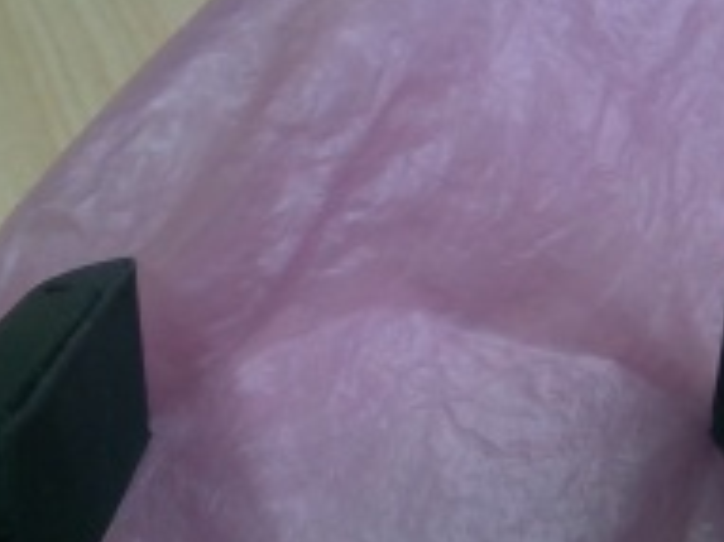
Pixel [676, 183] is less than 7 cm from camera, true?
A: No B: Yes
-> A
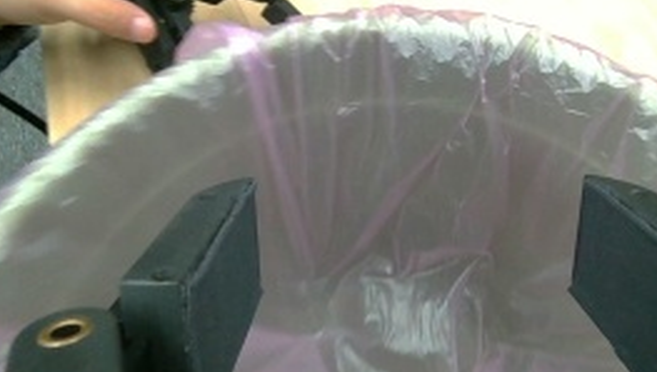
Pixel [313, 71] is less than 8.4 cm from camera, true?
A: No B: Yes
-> A
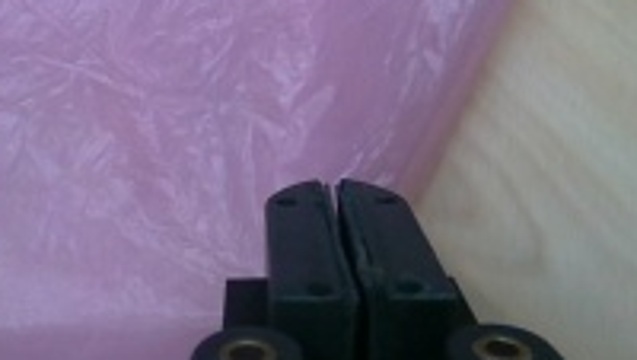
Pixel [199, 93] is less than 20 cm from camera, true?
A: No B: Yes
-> B
